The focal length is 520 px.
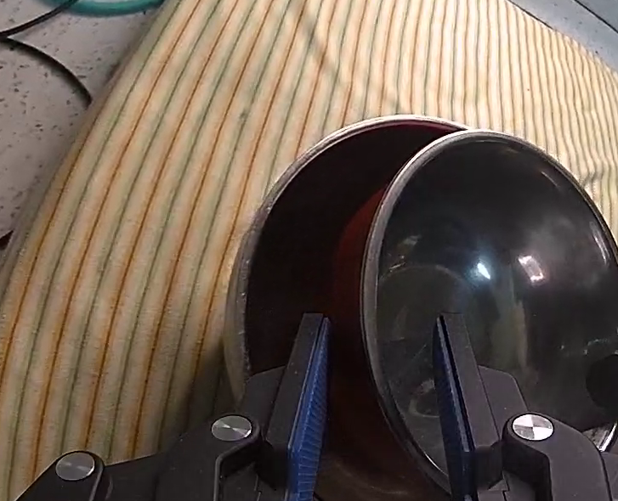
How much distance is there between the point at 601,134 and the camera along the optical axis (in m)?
0.33

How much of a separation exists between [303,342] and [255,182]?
0.12 meters

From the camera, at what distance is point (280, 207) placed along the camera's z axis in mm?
140

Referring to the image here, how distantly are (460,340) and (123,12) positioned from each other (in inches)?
9.71

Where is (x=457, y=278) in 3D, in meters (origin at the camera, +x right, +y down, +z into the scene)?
(0.049, 0.010, 0.169)

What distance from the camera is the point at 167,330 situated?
0.19 metres

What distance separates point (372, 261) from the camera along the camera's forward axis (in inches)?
4.48

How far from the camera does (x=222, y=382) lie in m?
0.19

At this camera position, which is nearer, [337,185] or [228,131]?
[337,185]

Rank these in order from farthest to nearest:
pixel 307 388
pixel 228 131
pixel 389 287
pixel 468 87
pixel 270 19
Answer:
pixel 468 87
pixel 270 19
pixel 228 131
pixel 389 287
pixel 307 388

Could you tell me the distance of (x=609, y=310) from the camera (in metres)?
0.15

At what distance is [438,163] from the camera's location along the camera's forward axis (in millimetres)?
146

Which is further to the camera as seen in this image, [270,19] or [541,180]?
[270,19]

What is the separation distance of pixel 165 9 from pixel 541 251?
199mm

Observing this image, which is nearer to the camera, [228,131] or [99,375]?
[99,375]

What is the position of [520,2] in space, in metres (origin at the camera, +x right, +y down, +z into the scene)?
(0.194, -0.230, 0.419)

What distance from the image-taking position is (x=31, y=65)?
224mm

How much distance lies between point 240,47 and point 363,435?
7.43 inches

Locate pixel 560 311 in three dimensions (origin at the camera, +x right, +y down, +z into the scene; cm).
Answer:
(8.7, 2.3, 16.7)

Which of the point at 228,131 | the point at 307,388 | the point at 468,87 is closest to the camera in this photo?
the point at 307,388

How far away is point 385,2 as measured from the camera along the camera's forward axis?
0.29m

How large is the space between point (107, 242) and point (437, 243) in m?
0.12

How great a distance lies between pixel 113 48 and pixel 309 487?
9.45 inches
